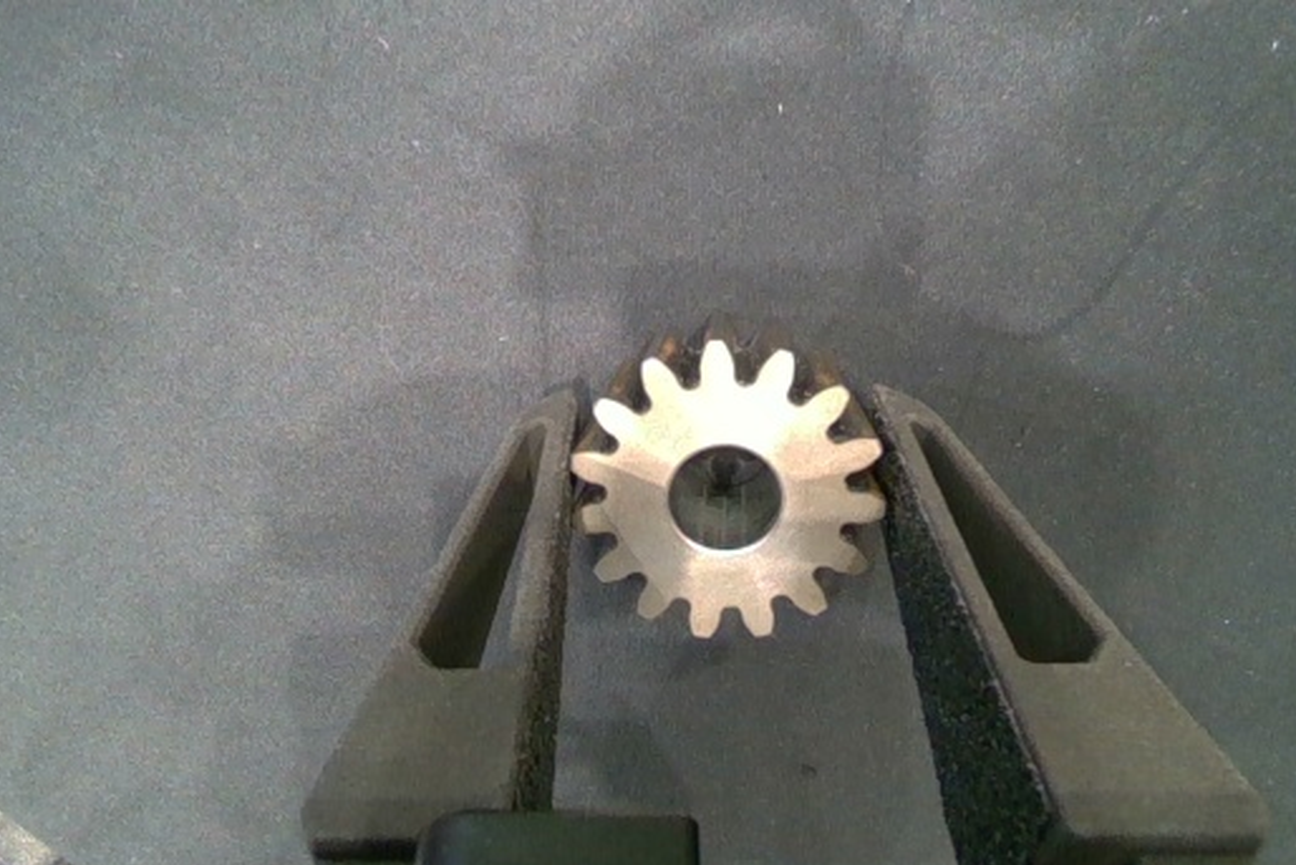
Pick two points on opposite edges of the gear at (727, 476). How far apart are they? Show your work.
Physical size: about 3.7 cm
Opposite edges: (722, 338), (733, 605)
Size in pixels = sqrt((733 - 722)^2 + (605 - 338)^2) = 267 px
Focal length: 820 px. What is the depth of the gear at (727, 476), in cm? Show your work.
Depth = focal length * physical size / size in pixels = 820 * 3.7 / 267 = 11.4 cm
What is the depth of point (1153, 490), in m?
0.13
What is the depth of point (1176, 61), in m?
0.11
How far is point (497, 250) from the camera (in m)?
0.13
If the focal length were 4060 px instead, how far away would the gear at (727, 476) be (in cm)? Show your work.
Depth = focal length * physical size / size in pixels = 4060 * 3.7 / 267 = 56.3 cm
